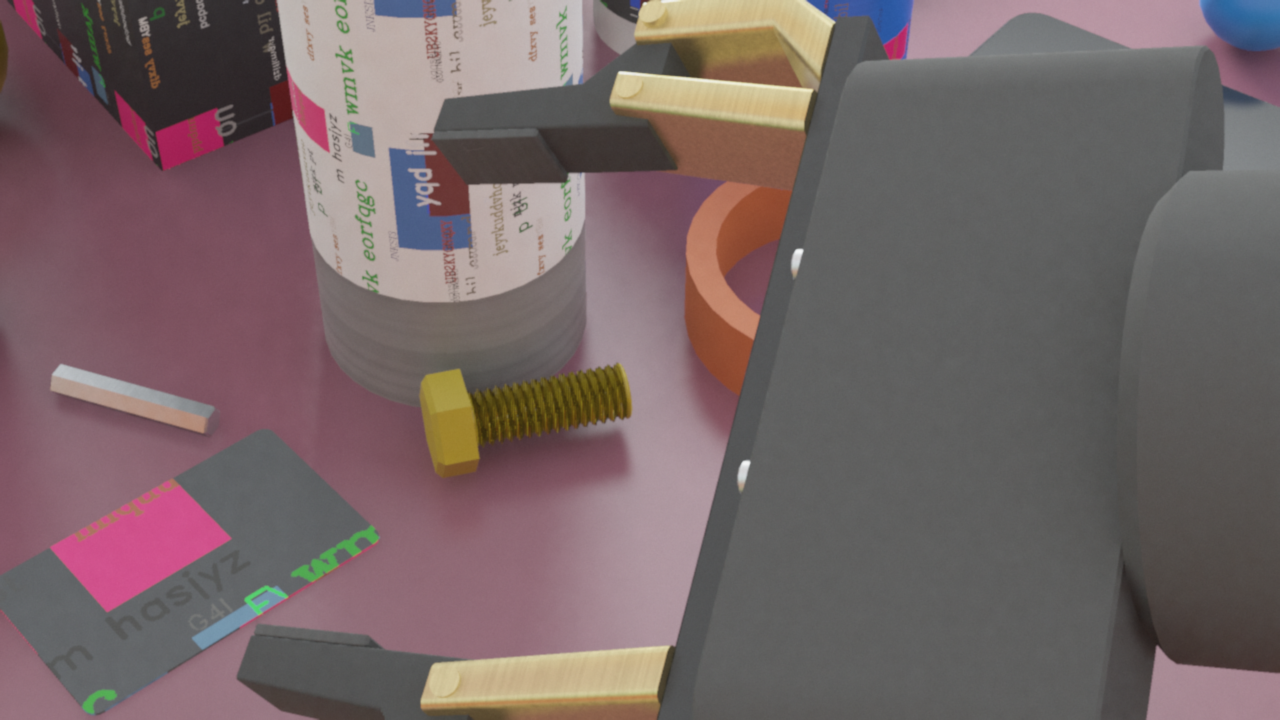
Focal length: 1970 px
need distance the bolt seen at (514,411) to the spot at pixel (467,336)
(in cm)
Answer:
Straight line: 2.4 centimetres.
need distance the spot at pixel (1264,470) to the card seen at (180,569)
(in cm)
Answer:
Straight line: 34.0 centimetres.
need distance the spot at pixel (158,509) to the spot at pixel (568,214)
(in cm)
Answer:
Straight line: 13.3 centimetres.
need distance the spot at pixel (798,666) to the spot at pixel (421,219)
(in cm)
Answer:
Straight line: 27.5 centimetres.
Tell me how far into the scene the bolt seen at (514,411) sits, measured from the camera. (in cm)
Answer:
Depth: 52.2 centimetres.
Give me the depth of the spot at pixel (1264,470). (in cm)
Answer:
Approximately 22.1 centimetres.
